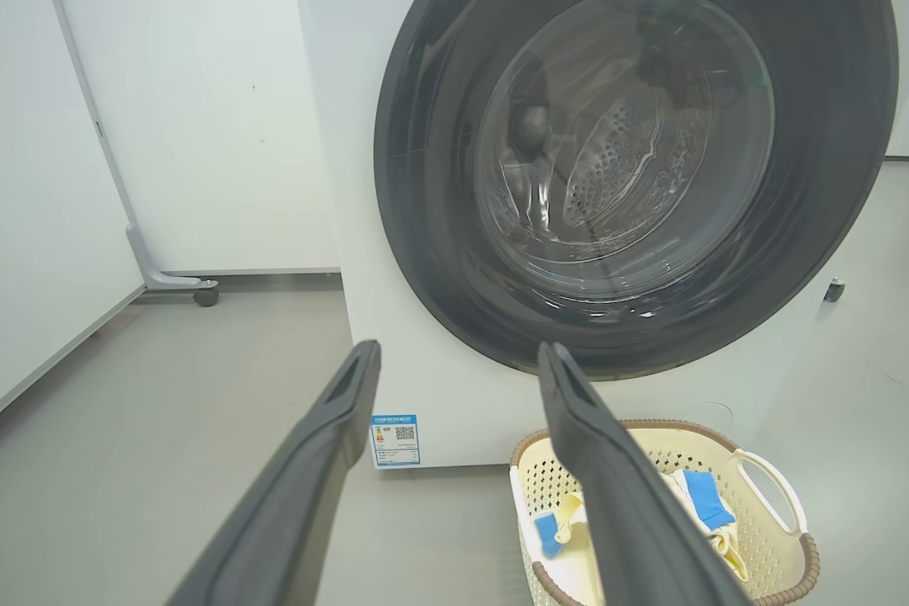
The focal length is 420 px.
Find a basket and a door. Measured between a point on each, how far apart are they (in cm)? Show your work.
Basket: at (794, 572), depth ≈ 38.5 cm
Door: at (424, 211), depth ≈ 40.5 cm
Offset in the image plane ≈ 50.4 cm
Depth offset = 40.5 - 38.5 = 2.0 cm
Straight-line distance = √(offset in the image plane² + depth offset²) = √(50.4² + 2.0²) = 50.4 cm
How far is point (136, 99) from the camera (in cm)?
92.1
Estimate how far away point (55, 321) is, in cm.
81.8
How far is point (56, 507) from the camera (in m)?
0.60
